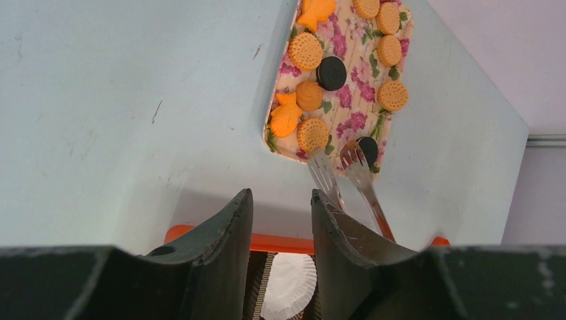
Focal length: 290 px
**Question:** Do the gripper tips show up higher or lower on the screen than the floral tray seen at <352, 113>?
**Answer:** lower

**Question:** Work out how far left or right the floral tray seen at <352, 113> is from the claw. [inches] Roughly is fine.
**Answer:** right: 4in

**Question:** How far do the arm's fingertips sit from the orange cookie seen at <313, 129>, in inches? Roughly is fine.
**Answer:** 10in

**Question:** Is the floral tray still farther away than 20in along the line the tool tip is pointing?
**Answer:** no

